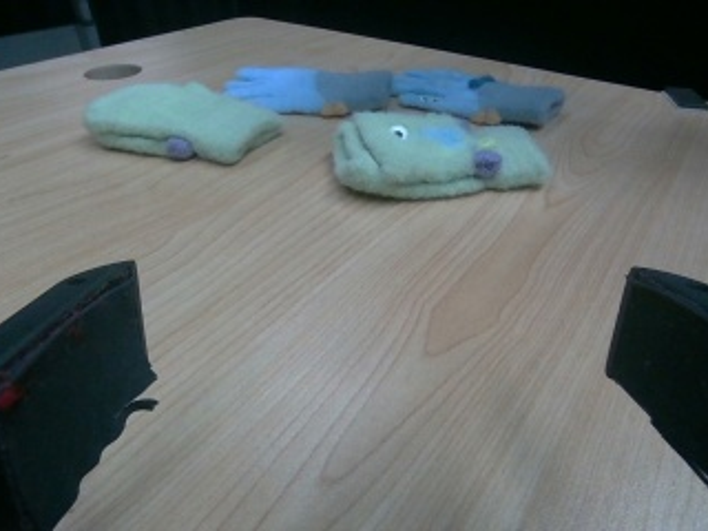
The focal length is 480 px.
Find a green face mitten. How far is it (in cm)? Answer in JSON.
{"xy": [405, 155], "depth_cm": 24.7}
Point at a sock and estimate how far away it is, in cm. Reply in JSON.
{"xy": [297, 91], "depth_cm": 36.0}
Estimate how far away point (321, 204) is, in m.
0.250
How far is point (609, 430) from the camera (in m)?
0.146
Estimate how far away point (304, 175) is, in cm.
27.5
